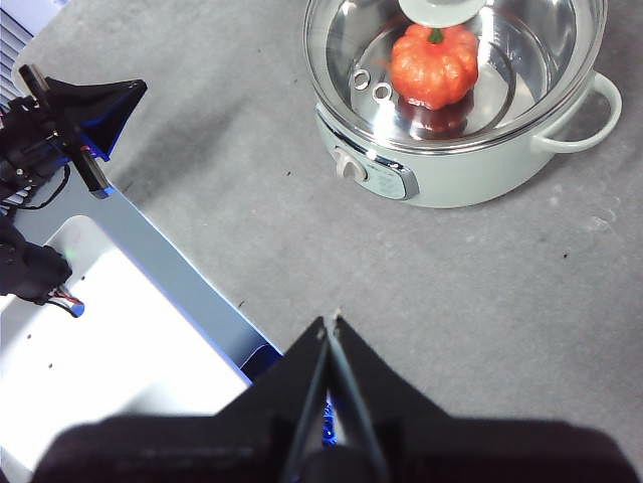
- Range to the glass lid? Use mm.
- 437 mm
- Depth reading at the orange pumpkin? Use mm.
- 397 mm
